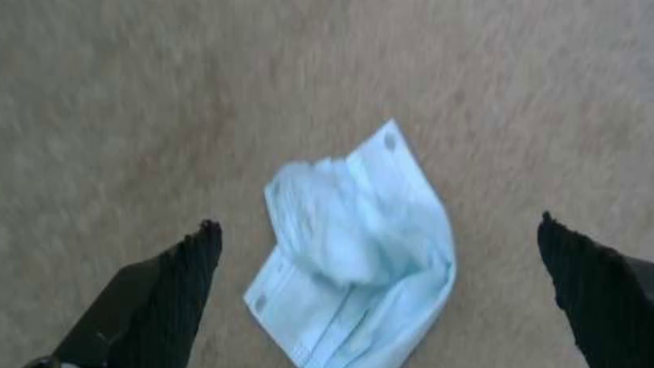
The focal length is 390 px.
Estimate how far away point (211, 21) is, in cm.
23.9
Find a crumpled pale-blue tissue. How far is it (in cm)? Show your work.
Position in the image: (358, 270)
Edges: (260, 326), (447, 218)
Apparent span = sqrt((447 - 260)^2 + (326 - 218)^2) = 216 px
True span: about 10.5 cm
Depth = focal length * true span / apparent span = 390 * 10.5 / 216 = 19.0 cm
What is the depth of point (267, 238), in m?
0.21
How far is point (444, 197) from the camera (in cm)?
22.1
